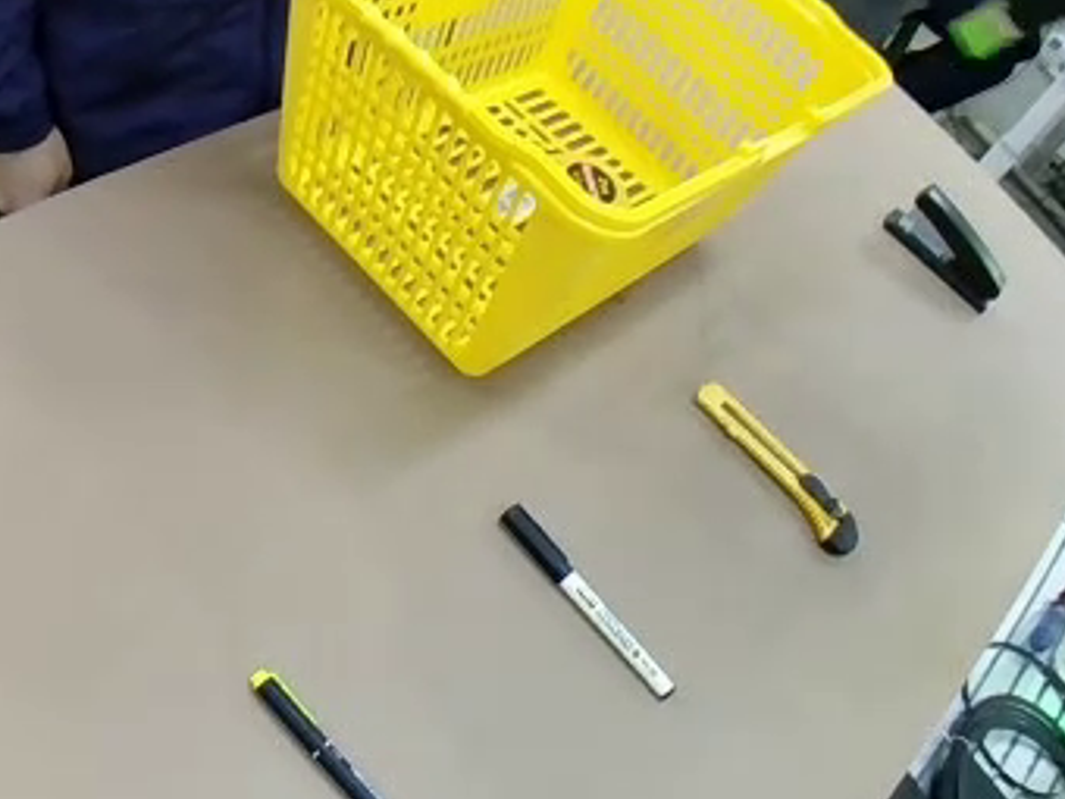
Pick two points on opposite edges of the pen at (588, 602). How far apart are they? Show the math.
Real size ≈ 13.7 cm
Endpoints: (507, 510), (669, 692)
Size in pixels = sqrt((669 - 507)^2 + (692 - 510)^2) = 244 px
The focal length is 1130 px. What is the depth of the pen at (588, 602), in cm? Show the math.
Distance from the camera = focal length * real size / size in pixels = 1130 * 13.7 / 244 = 63.4 cm
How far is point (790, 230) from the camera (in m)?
0.869
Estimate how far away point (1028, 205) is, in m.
2.869
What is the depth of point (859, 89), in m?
0.687
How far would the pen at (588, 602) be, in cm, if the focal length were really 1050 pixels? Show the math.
Distance from the camera = focal length * real size / size in pixels = 1050 * 13.7 / 244 = 59.0 cm
